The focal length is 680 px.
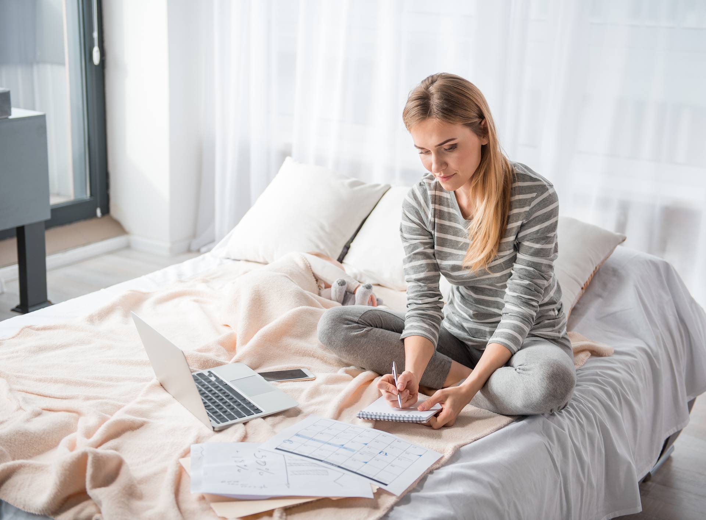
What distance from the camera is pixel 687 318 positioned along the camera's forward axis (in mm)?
2062

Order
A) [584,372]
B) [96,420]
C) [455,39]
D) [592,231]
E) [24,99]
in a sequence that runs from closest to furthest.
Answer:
[96,420] → [584,372] → [592,231] → [455,39] → [24,99]

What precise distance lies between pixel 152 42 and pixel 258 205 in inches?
49.3

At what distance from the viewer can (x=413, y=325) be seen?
1.61 metres

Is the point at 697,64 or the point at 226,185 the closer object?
the point at 697,64

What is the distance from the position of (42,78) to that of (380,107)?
168 cm

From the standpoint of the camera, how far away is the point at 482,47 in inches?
101

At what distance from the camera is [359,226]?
2465 mm

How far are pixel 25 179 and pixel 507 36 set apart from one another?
193 centimetres

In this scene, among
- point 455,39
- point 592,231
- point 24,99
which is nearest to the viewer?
point 592,231

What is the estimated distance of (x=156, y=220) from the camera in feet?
11.5

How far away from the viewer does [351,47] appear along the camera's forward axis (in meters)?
2.91

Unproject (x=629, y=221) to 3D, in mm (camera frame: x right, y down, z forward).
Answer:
(1001, -141, 2467)

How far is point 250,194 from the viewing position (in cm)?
339

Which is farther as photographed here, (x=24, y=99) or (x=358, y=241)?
(x=24, y=99)

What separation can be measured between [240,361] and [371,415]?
403mm

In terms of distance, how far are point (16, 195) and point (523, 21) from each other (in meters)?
2.03

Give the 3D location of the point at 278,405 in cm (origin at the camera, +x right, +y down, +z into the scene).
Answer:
(-16, 31, 144)

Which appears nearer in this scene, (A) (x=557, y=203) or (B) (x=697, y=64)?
(A) (x=557, y=203)

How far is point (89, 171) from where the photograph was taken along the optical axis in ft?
11.6

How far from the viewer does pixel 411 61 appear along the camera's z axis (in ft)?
9.11

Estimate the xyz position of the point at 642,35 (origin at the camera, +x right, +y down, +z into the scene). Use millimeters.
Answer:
(983, -765, 2316)

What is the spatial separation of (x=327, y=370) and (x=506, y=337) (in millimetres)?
434
